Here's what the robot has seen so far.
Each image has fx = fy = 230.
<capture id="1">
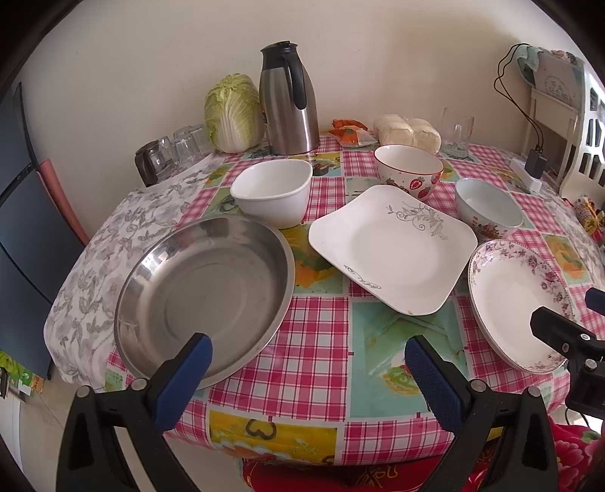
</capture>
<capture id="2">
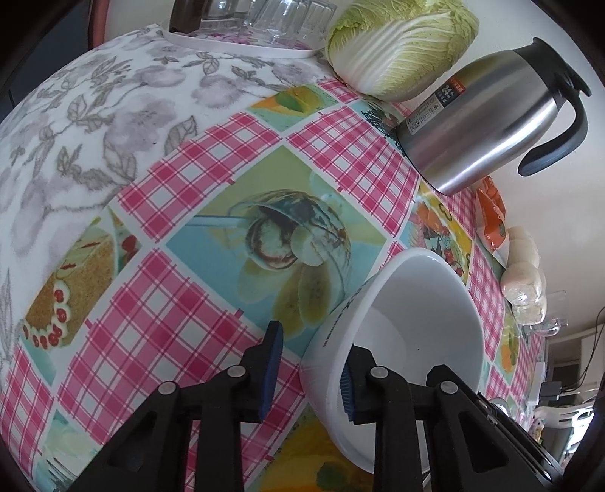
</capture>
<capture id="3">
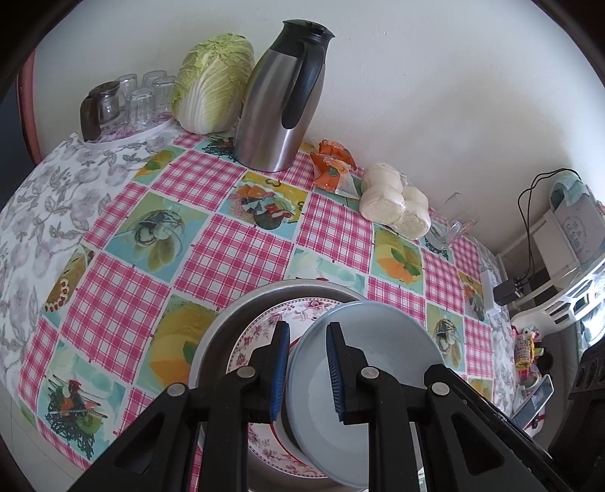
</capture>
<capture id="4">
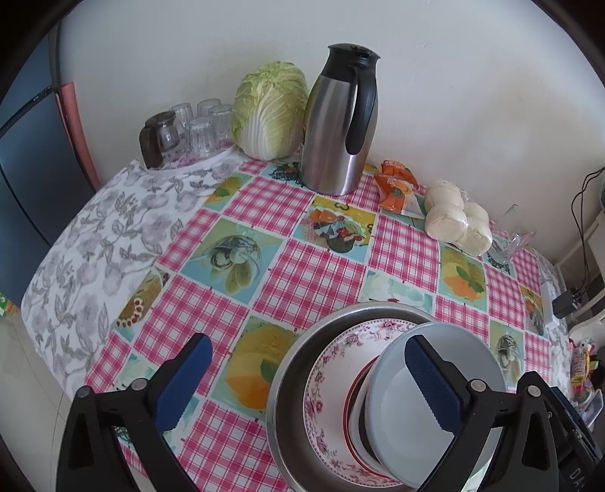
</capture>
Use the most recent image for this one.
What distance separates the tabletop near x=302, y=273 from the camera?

That's 0.318 m.

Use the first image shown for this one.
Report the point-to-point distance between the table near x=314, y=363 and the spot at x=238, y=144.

Roughly 0.524 m in a straight line.

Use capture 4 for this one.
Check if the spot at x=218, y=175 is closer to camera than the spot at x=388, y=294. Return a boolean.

false

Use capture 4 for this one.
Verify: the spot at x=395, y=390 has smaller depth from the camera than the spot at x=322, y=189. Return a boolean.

true

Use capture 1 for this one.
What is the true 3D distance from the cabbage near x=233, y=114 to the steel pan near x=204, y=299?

Estimated: 0.432 m.

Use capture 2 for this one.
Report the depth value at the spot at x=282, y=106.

About 0.177 m from the camera.

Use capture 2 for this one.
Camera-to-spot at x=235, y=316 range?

0.120 m.

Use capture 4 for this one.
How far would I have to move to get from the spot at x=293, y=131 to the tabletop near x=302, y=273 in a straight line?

It comes to 0.277 m.

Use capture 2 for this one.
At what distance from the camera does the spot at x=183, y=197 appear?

That's 0.123 m.

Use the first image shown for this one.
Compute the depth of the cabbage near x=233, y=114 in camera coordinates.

It's roughly 0.432 m from the lens.

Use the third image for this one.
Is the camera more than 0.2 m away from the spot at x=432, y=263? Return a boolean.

true

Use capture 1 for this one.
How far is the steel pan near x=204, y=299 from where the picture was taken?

I'd say 0.253 m.

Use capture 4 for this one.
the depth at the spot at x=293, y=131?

0.390 m, roughly.

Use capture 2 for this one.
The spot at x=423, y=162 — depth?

Around 0.234 m.

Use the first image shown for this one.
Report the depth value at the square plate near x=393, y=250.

Looks like 0.263 m.

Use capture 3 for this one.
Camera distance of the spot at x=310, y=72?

I'd estimate 0.208 m.

